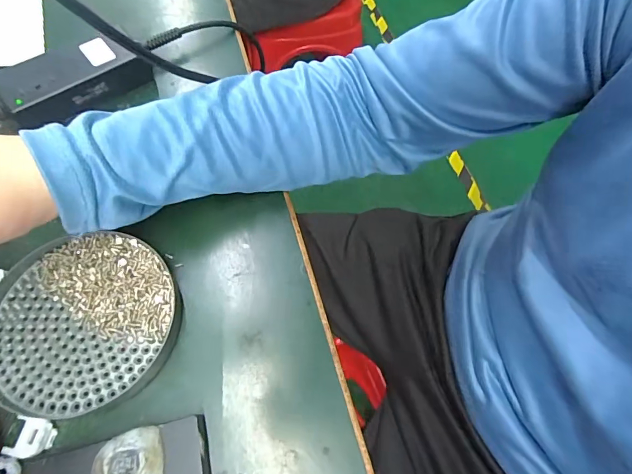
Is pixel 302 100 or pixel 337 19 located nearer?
pixel 302 100

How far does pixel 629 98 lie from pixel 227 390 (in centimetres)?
28.6

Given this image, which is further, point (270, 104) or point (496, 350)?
point (496, 350)

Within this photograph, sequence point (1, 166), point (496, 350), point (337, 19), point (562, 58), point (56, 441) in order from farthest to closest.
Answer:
point (337, 19) → point (496, 350) → point (56, 441) → point (562, 58) → point (1, 166)

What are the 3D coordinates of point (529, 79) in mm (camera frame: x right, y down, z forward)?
(129, -95, 223)

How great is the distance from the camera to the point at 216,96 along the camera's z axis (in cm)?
25.7

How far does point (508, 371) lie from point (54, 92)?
448 mm

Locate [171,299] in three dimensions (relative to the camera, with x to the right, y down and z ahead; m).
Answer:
(-0.096, 0.041, 0.264)

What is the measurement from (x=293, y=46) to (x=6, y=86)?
680 mm

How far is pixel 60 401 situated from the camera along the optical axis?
9.50 inches

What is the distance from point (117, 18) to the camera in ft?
1.670

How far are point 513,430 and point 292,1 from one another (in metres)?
0.820

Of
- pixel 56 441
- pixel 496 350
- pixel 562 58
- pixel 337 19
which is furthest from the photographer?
pixel 337 19

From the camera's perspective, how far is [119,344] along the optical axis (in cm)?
25.5

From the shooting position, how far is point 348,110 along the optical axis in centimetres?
29.3

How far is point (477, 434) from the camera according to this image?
0.386 metres

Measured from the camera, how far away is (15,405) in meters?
0.239

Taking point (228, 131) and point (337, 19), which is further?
point (337, 19)

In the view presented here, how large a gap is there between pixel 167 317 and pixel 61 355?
0.066 metres

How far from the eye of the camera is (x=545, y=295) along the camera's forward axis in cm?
31.1

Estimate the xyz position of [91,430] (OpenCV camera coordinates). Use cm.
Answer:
(-13.5, 11.6, 24.5)

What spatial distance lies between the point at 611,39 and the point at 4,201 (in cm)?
31.0

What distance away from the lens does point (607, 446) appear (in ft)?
0.853
